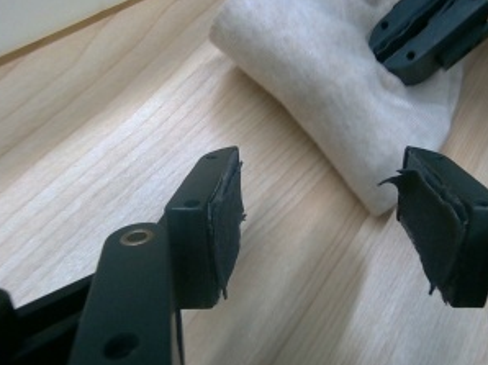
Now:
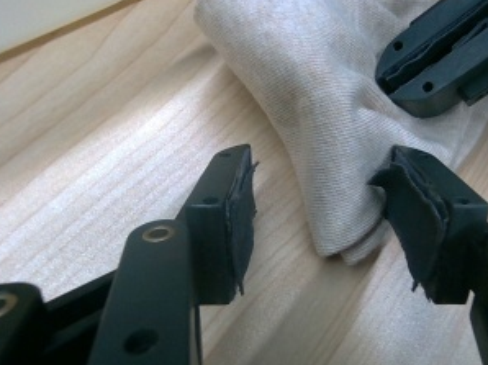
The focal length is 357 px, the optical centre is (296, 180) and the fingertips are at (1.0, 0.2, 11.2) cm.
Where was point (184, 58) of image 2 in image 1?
[161, 61]
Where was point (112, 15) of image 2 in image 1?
[92, 25]
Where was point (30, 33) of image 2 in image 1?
[17, 43]
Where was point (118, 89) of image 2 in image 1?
[101, 90]
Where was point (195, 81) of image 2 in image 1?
[171, 81]
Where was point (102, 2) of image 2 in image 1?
[83, 14]
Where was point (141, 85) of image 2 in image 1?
[122, 86]
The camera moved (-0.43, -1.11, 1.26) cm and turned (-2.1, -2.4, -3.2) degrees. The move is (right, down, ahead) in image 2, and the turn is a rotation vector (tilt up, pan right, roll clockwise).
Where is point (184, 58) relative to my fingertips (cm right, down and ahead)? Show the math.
Same point in image 1: (161, 61)
Lens distortion: small
Without the rotation = (161, 61) rotated by (2.1, 2.4, 3.2) degrees = (183, 41)
Parallax in y = 41 - 58 = -17 px
Pixels from centre = 41 - 180 = -139 px
Depth = (focal length × move down - pixels from centre × move ahead) / parallax = (357 × (-1.11) - (-139) × 1.26) / (-17) = (-396.27 - (-175.14)) / (-17) = -221.13 / (-17) = 13.0 cm
Right of the camera = (x - centre x) × depth / focal length = (184 - 296) × 13.0 / 357 = -4.1 cm
Down from the camera = (y - centre y) × depth / focal length = (58 - 180) × 13.0 / 357 = -4.4 cm
From the fingertips = (right, down, depth) - fingertips = (-4.1, -4.4, 13.0) - (1.0, 0.2, 11.2) = (-5.1, -4.6, 1.8) cm
Between the fingers? no
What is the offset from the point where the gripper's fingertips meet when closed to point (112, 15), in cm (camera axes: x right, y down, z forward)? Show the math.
Same point in image 1: (92, 25)
Lens distortion: small
Without the rotation = (92, 25) rotated by (2.1, 2.4, 3.2) degrees = (117, 2)
Parallax in y = 2 - 15 = -13 px
Pixels from centre = 2 - 180 = -178 px
Depth = (focal length × move down - pixels from centre × move ahead) / parallax = (357 × (-1.11) - (-178) × 1.26) / (-13) = (-396.27 - (-224.28)) / (-13) = -171.99 / (-13) = 13.2 cm
Right of the camera = (x - centre x) × depth / focal length = (112 - 296) × 13.2 / 357 = -6.8 cm
Down from the camera = (y - centre y) × depth / focal length = (15 - 180) × 13.2 / 357 = -6.1 cm
From the fingertips = (right, down, depth) - fingertips = (-6.8, -6.1, 13.2) - (1.0, 0.2, 11.2) = (-7.8, -6.3, 2.0) cm
Between the fingers? no
